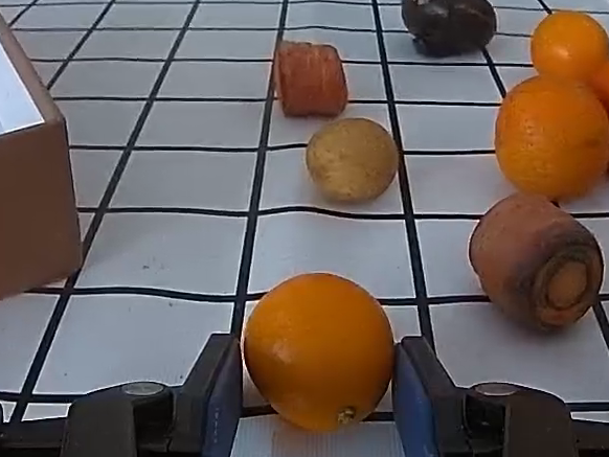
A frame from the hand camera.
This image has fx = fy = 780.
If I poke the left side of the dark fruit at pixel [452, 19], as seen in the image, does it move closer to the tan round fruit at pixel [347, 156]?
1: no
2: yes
1

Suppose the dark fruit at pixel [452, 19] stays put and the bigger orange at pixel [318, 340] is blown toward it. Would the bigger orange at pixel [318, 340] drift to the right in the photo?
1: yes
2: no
1

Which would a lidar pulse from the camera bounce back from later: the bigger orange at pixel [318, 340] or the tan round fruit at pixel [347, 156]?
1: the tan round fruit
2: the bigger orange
1

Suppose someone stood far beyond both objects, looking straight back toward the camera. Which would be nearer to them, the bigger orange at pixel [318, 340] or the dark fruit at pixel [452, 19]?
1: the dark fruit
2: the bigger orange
1

